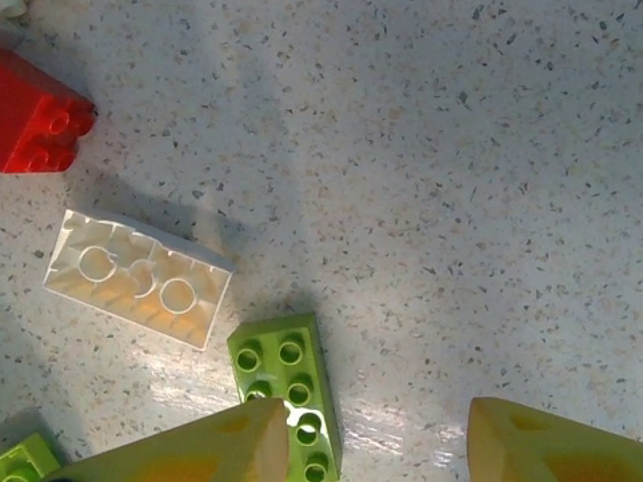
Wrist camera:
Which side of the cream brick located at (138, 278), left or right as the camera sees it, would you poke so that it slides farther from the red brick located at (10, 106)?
left

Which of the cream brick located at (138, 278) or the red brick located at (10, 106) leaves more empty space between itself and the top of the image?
the cream brick

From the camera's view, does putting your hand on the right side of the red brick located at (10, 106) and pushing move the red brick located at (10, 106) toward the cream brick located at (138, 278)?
no

